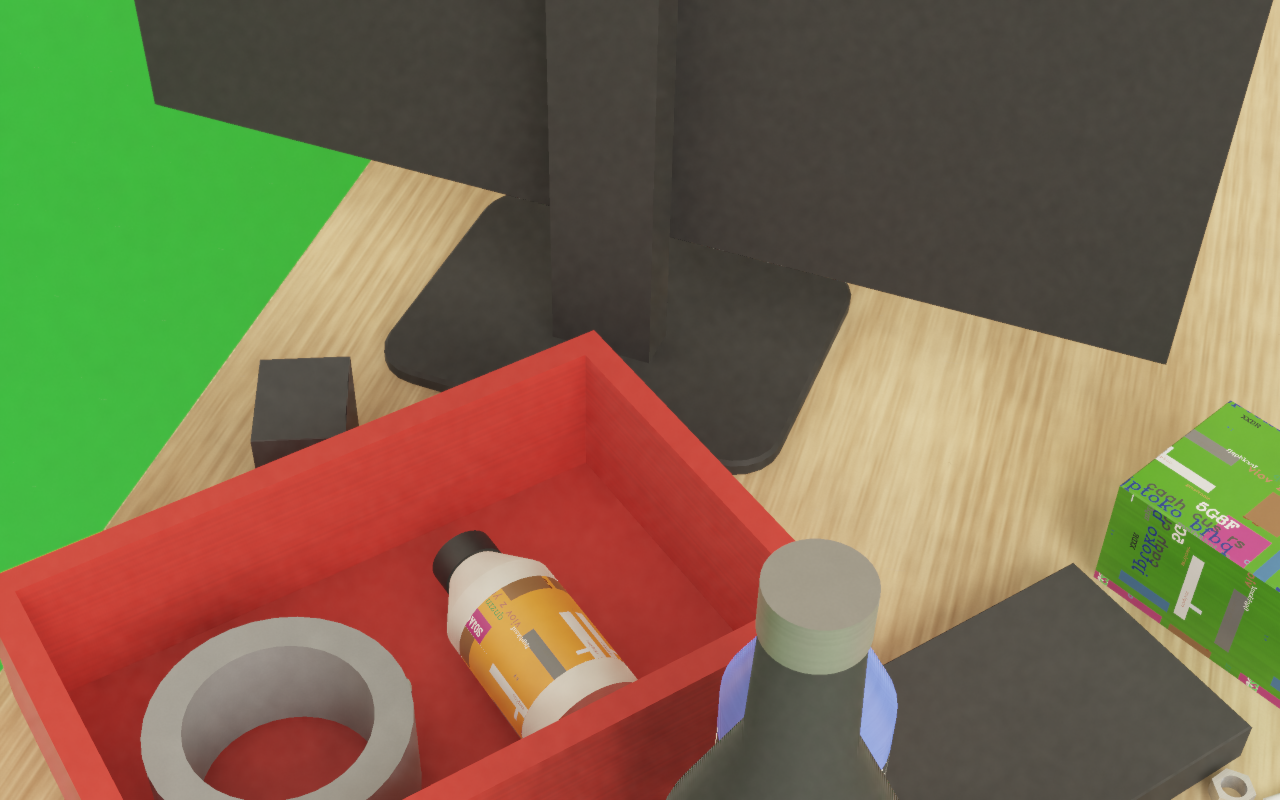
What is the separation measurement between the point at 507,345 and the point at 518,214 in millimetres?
114

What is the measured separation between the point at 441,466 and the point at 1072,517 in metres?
0.31

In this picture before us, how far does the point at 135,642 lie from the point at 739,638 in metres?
0.27

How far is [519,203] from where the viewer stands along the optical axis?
1.03 m

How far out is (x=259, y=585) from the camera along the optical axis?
0.81 meters

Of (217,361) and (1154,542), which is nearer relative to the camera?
(1154,542)

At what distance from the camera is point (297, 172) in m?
2.48

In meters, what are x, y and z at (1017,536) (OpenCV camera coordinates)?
(0.183, 0.066, 0.863)

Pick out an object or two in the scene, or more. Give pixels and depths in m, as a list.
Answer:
- bottle (523, 634): 0.743 m
- box (1054, 706): 0.761 m

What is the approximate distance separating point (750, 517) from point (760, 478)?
123mm

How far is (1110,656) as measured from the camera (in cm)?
78.1

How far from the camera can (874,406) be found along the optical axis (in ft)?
3.04

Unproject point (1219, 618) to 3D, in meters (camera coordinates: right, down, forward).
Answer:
(0.257, 0.097, 0.791)

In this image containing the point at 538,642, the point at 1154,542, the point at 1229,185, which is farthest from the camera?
the point at 1229,185

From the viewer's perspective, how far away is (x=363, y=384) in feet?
3.06

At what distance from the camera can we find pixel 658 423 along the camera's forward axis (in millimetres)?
808

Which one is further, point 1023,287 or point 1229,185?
point 1229,185

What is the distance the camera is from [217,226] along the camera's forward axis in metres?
2.39
